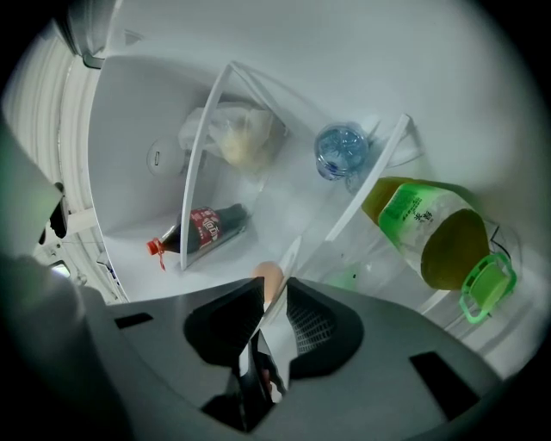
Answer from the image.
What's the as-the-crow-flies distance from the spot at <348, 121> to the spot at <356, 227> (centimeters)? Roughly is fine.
30 cm.
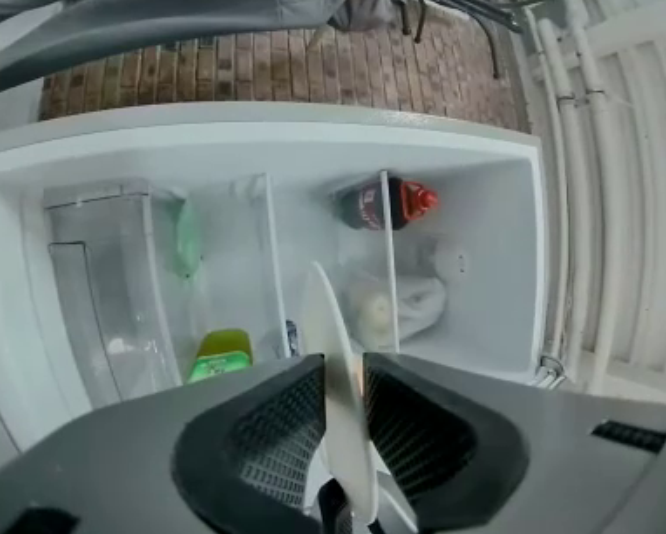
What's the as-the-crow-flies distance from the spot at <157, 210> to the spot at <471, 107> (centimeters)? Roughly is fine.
131 cm.
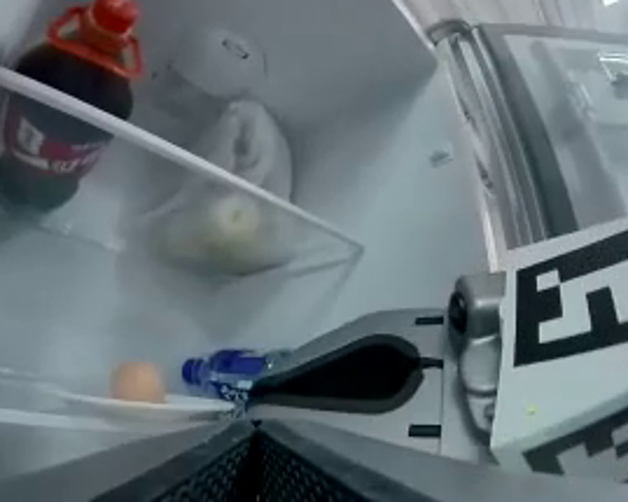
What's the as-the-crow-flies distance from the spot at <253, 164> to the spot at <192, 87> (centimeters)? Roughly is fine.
14 cm.
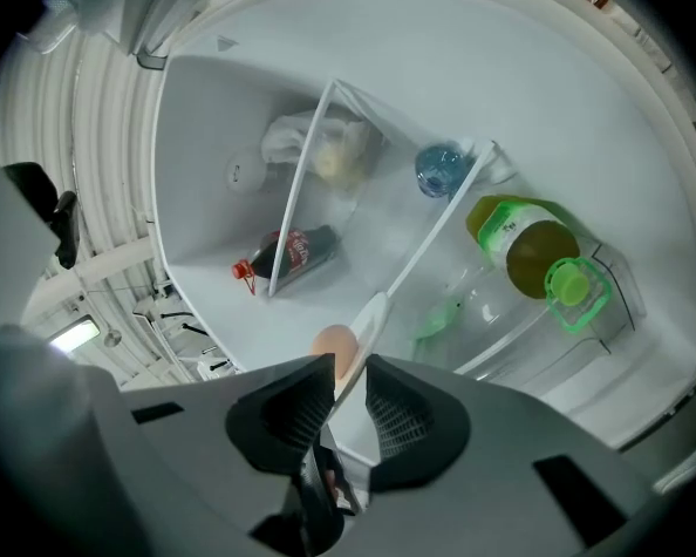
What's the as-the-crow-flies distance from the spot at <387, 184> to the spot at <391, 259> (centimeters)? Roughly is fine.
21 cm.
